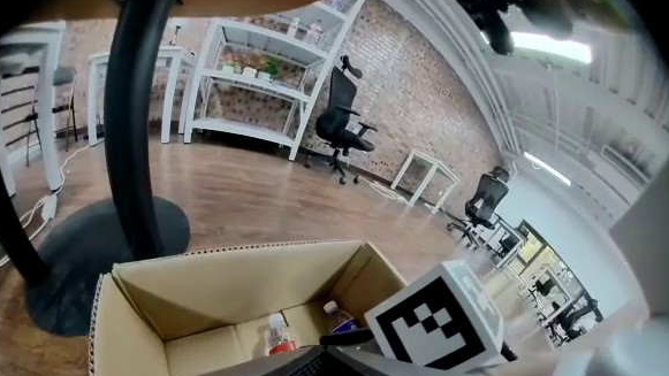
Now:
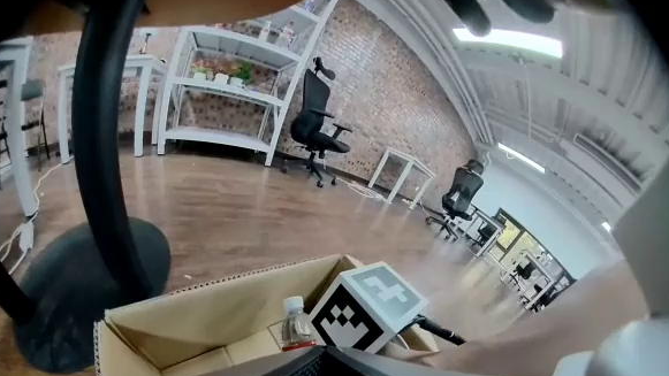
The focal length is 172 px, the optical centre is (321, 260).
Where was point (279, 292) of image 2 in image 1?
[297, 271]
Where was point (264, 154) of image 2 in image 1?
[288, 149]
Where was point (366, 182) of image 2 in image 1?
[389, 183]
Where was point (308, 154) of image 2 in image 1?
[331, 151]
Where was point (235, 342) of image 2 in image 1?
[245, 321]
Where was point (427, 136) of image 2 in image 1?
[453, 140]
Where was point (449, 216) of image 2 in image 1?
[471, 224]
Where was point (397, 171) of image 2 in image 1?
[421, 175]
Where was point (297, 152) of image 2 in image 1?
[321, 149]
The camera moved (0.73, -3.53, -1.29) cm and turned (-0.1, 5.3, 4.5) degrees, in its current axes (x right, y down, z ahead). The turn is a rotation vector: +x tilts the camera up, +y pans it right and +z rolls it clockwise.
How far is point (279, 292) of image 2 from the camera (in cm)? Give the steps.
Match in image 1: (297, 271)
Lens distortion: small
With the camera's turn undone = (297, 271) rotated by (0.1, -5.3, -4.5) degrees = (281, 273)
Disparity in y = 273 - 292 = -19 px
Pixels from centre = 273 - 260 = 13 px
Depth = (focal length * move down - pixels from centre * move ahead) / disparity = (172 * (-3.53) - 13 * (-1.29)) / (-19) = (-607.16 - (-16.77)) / (-19) = -590.39 / (-19) = 31.1 cm
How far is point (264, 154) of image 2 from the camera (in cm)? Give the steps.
Match in image 1: (288, 149)
Lens distortion: too large to triangulate
Depth ~ 186.2 cm
